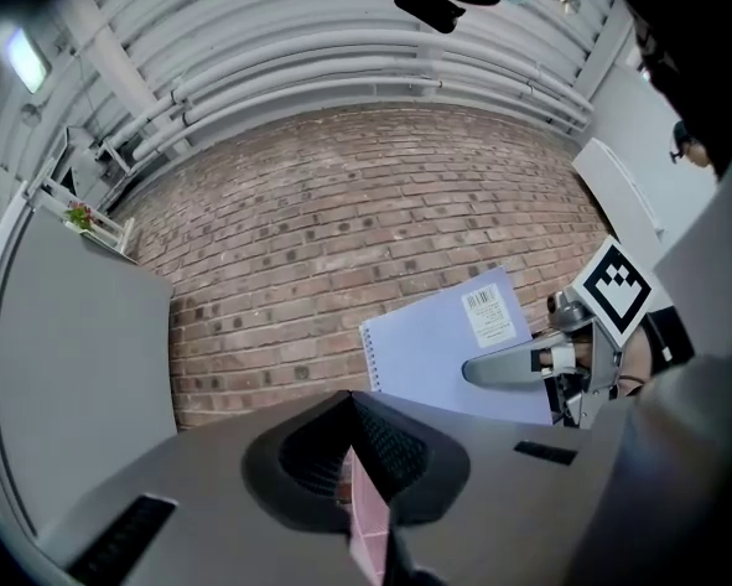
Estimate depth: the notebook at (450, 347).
The notebook at (450, 347) is at a depth of 187 mm.

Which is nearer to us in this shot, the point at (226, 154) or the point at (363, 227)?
Of the point at (363, 227) and the point at (226, 154), the one nearer the lens is the point at (363, 227).

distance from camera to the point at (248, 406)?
Measured from the camera, the point at (248, 406) is 426 mm away.

